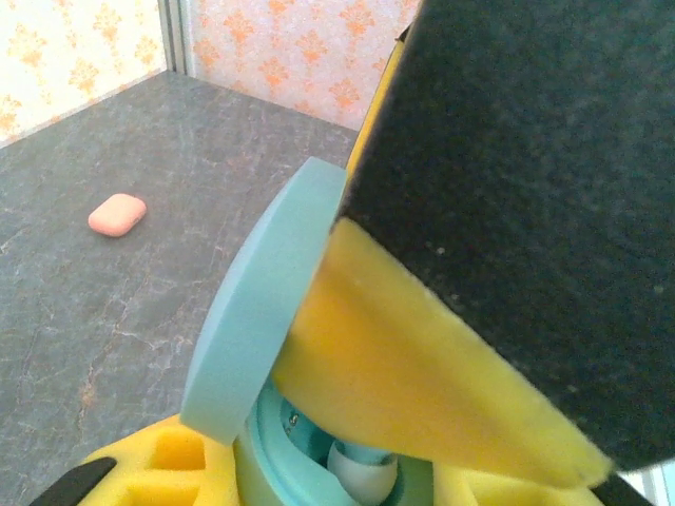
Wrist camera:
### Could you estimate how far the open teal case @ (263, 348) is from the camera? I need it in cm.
About 4.7 cm.

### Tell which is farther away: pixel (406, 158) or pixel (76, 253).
Pixel (76, 253).

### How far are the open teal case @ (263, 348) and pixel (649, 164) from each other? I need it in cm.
About 3.9 cm.

